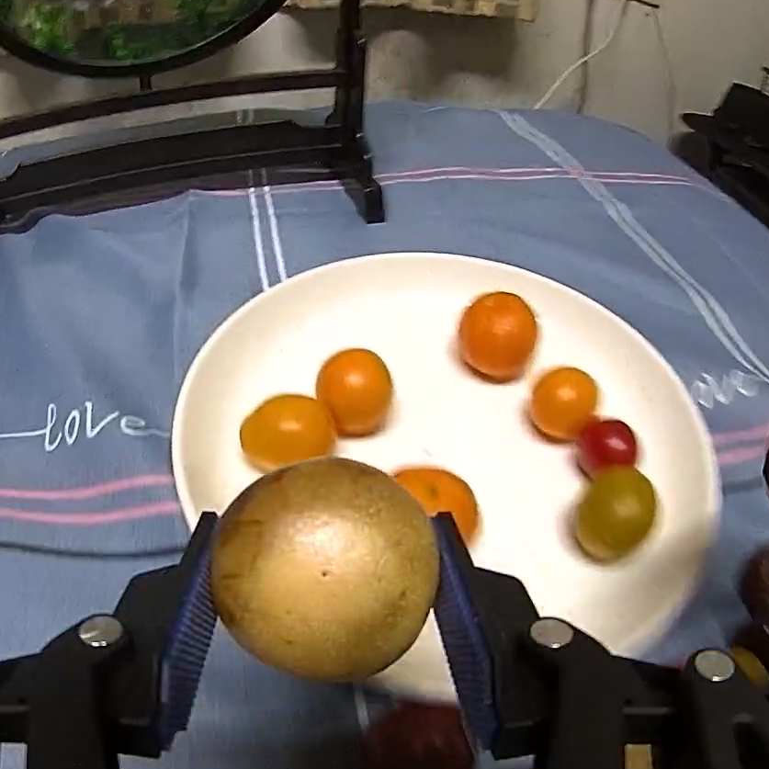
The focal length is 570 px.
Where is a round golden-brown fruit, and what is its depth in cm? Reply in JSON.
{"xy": [324, 569], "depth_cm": 9.5}
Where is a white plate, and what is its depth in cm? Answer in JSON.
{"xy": [414, 285], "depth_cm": 33.1}
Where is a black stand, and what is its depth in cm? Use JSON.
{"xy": [157, 165], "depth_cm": 43.6}
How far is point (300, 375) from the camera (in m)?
0.295
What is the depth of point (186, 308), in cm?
33.9
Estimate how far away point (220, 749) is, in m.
0.169
